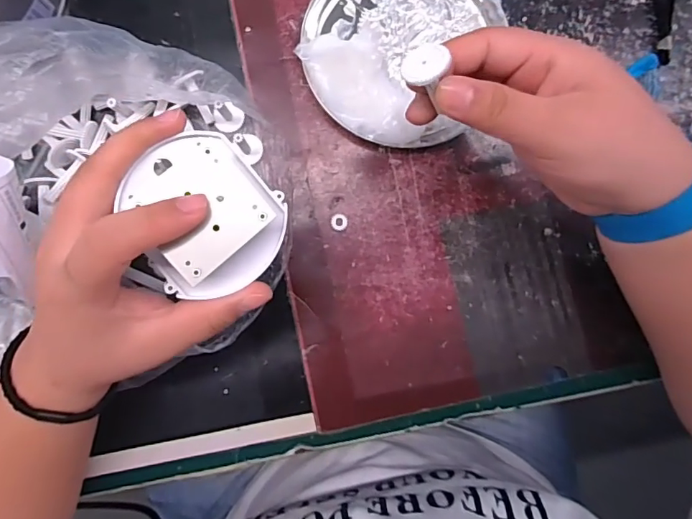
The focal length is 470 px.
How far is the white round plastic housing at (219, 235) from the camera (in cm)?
19.8
